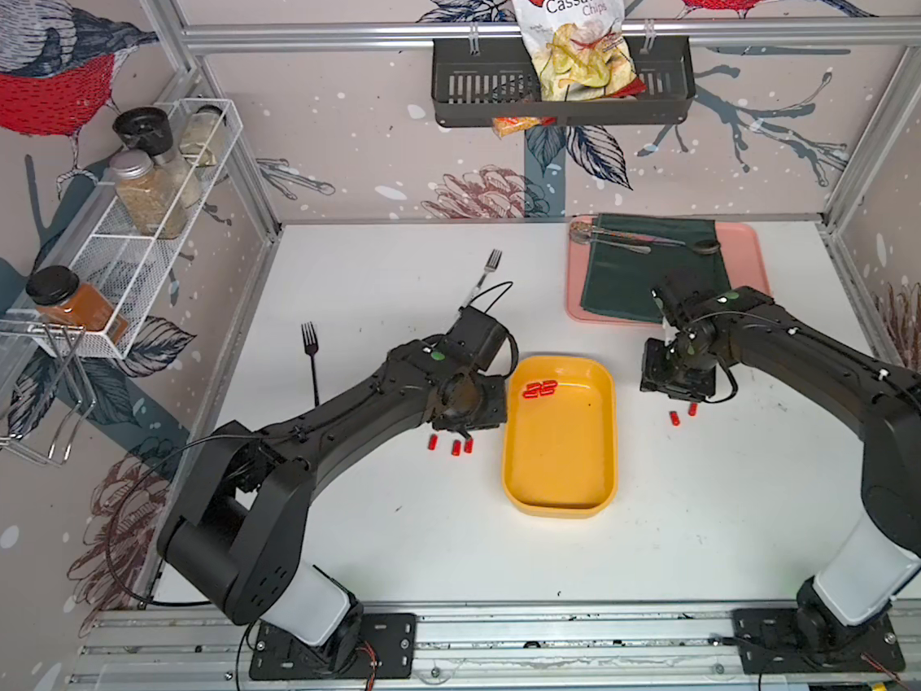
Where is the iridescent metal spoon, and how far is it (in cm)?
(586, 234), 120.2 cm
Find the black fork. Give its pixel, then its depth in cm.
(308, 330), 105.1 cm
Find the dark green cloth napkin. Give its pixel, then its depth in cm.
(635, 286), 111.9 cm
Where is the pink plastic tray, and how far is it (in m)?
(743, 247), 1.179 m
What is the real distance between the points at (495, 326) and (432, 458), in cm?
31.2
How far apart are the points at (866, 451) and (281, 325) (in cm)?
93.1
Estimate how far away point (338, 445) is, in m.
0.497
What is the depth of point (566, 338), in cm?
106.9
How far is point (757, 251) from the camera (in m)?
1.171
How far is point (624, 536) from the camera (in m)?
0.842
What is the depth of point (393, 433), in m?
0.569
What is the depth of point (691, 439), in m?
0.932
